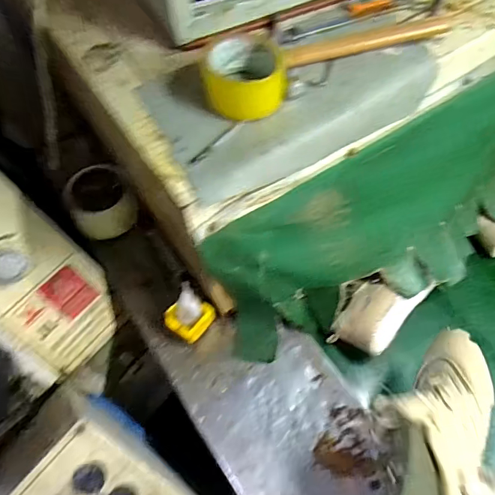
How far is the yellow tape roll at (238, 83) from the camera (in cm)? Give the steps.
Endpoints: (200, 76), (287, 76)
Actual size ≈ 10.3 cm
Size in the image = 287 − 200 = 87 px
Focal length ≈ 440 px
Distance = focal length × actual size ÷ size in the image = 440 × 10.3 ÷ 87 = 52.1 cm
